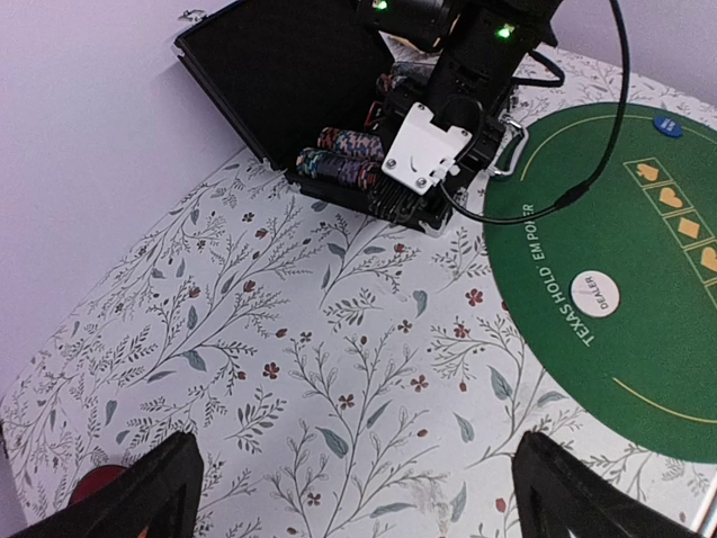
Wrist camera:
> Would the point at 223,142 be farther from the viewpoint than the point at 240,84?
yes
> whether the point at 448,159 is farther from the viewer than the point at 146,384
no
> Which of these is closer to the viewer: the point at 599,466 or the point at 59,478? Tell me briefly.
That would be the point at 599,466.
> Less than 70 cm between the lens and the point at 106,313?
yes
